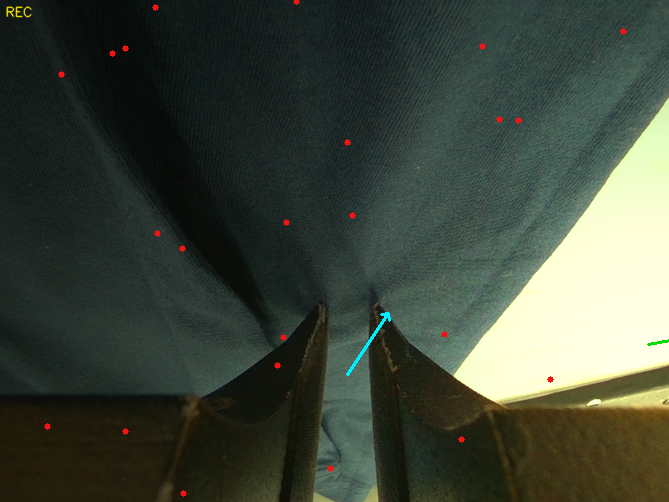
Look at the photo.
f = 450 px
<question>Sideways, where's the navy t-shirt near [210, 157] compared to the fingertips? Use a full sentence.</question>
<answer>The lateral offset of the navy t-shirt near [210, 157] from the gripper fingertips is 31mm to the left.</answer>
